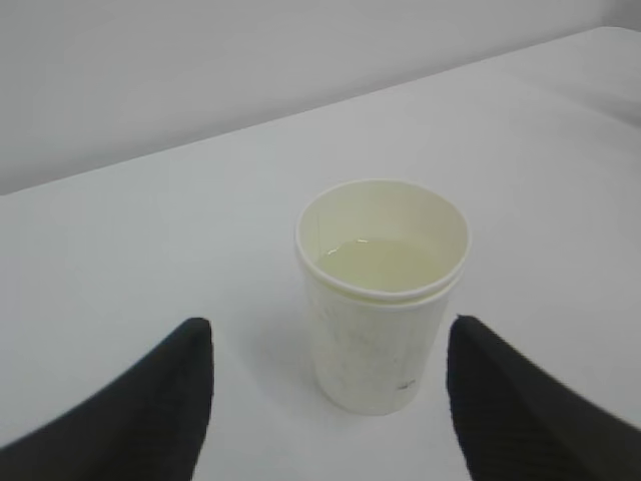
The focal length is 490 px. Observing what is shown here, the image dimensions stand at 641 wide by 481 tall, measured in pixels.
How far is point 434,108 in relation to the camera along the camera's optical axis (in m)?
0.52

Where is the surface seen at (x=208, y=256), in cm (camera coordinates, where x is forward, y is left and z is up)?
(32.5, 7.4, -2.1)

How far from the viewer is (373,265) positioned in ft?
0.78

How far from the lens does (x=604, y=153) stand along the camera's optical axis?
0.45 metres

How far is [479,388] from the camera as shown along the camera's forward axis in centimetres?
9.8

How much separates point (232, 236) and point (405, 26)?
331 millimetres

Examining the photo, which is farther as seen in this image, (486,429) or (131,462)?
(486,429)

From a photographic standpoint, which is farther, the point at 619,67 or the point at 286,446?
the point at 619,67

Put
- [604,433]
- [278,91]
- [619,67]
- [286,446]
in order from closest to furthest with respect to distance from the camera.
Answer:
[604,433] < [286,446] < [278,91] < [619,67]

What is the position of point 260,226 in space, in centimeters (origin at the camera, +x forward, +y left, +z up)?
(35.2, 4.3, -0.2)

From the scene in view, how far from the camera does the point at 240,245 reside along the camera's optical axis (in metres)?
0.34

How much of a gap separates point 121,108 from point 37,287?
0.566ft

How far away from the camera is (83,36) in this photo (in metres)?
0.36

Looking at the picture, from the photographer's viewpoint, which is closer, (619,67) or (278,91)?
(278,91)

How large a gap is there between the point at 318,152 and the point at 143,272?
19.4 cm

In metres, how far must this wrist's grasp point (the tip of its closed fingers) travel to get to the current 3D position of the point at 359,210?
0.12

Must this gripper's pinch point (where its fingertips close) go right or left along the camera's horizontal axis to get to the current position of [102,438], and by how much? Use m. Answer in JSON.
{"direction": "left", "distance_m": 0.033}

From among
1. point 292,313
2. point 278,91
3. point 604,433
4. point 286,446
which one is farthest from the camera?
point 278,91

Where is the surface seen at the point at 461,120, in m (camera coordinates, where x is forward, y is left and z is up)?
(0.496, -0.141, 0.104)

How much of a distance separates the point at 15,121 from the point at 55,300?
0.527 ft

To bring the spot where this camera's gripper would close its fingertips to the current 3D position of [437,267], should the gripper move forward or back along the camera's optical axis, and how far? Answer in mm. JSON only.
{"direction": "forward", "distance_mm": 104}

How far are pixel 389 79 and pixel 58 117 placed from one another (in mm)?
346

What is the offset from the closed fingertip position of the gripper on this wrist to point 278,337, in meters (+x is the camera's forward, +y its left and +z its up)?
(0.150, 0.025, -0.030)

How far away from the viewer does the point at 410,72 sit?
0.58m

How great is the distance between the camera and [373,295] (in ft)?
0.56

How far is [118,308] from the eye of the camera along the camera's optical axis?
0.29m

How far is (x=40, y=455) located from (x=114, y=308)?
0.23 metres
